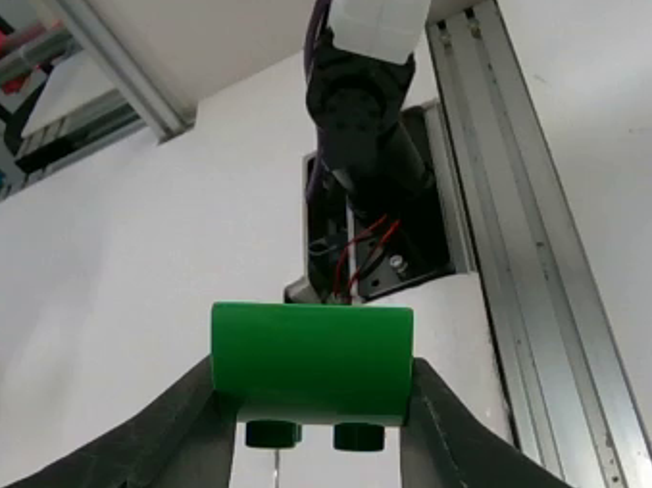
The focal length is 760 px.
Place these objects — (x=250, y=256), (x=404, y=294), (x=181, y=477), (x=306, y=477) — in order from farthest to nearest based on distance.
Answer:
(x=250, y=256) > (x=404, y=294) > (x=306, y=477) > (x=181, y=477)

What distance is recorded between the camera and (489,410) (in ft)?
1.350

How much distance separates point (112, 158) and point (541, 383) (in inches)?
24.79

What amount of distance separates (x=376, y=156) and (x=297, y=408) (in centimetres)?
40.3

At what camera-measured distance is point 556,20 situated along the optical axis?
0.648m

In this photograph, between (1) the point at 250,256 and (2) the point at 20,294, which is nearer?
(1) the point at 250,256

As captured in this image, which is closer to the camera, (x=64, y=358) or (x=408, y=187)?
(x=408, y=187)

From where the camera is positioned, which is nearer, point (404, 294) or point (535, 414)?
point (535, 414)

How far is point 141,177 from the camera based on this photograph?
0.822 metres

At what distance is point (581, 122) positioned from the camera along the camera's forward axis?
1.789ft

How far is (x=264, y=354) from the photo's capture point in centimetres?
12.3

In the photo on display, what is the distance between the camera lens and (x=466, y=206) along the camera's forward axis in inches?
21.76

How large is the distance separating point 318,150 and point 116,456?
1.526 ft

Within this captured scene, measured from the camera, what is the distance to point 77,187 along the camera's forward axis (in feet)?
2.914

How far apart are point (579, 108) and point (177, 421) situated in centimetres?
51.4

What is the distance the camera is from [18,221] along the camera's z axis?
0.908 m

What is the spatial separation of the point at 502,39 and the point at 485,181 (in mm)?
182

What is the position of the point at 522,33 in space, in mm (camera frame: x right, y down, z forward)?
(171, -183, 660)

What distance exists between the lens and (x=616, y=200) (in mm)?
479

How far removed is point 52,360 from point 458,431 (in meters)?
0.631

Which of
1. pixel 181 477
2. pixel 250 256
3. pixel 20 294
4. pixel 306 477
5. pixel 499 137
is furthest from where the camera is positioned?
pixel 20 294

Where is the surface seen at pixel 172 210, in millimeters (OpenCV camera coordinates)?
(-149, -32, 742)

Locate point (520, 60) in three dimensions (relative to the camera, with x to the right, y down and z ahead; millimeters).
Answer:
(163, -154, 635)
